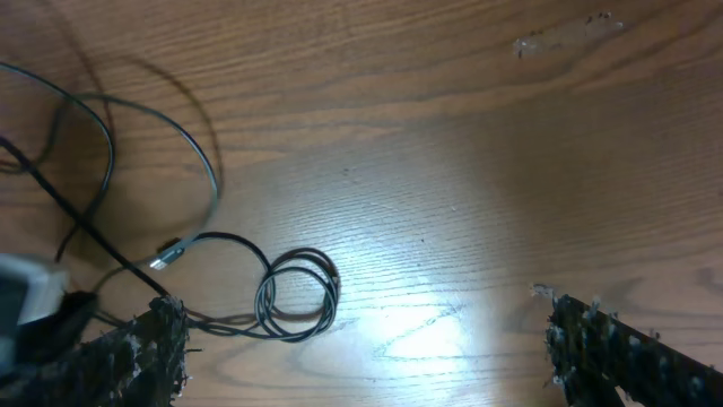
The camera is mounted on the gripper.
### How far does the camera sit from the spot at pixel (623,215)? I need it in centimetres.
32.3

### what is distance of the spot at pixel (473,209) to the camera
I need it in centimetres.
33.3

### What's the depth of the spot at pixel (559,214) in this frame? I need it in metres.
0.327

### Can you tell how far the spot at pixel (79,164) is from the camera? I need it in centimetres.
35.4

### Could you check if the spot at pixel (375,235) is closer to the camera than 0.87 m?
yes

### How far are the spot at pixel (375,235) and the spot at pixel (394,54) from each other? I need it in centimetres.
16.1

